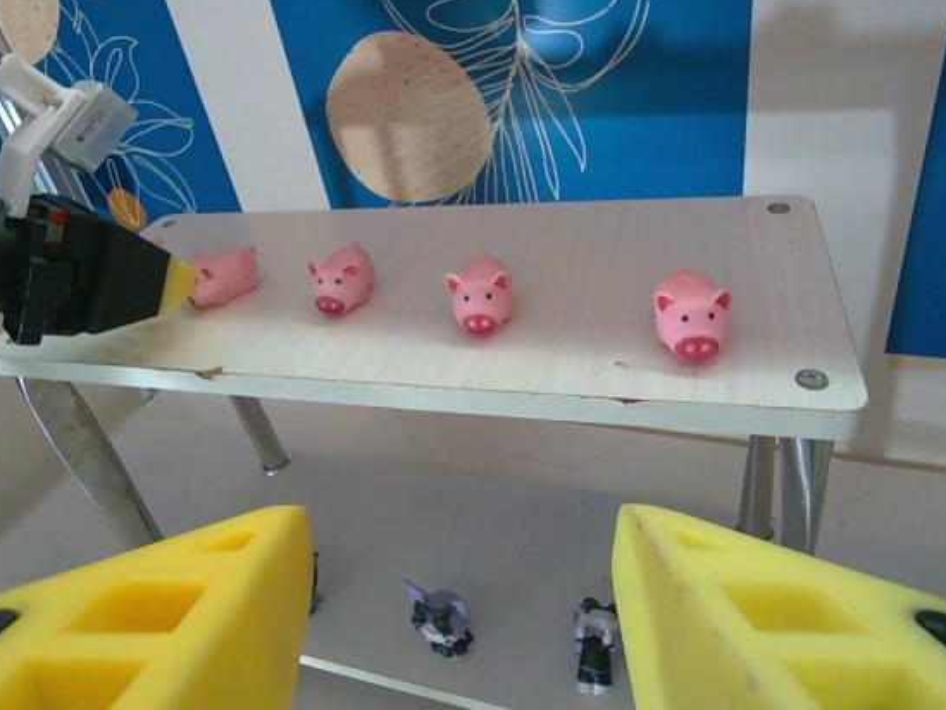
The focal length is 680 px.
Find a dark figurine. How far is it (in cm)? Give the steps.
Location: (440, 616)
Opposite edges: (412, 623), (468, 613)
Apparent span = √((468 − 412)² + (623 − 613)²) = 57 px
Real span ≈ 4.1 cm
Distance from the camera = focal length × real span ÷ apparent span = 680 × 4.1 ÷ 57 = 48.9 cm
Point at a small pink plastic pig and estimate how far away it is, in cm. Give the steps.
Location: (691, 309)
Opposite edges: (655, 311), (725, 319)
Apparent span = √((725 − 655)² + (319 − 311)²) = 70 px
Real span ≈ 3.0 cm
Distance from the camera = focal length × real span ÷ apparent span = 680 × 3.0 ÷ 70 = 29.1 cm
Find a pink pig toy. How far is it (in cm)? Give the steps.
Location: (343, 278)
Opposite edges: (316, 293), (373, 266)
Apparent span = √((373 − 316)² + (293 − 266)²) = 63 px
Real span ≈ 3.7 cm
Distance from the camera = focal length × real span ÷ apparent span = 680 × 3.7 ÷ 63 = 39.9 cm
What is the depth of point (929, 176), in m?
0.511
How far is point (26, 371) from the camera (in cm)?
41.8
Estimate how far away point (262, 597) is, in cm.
7.4
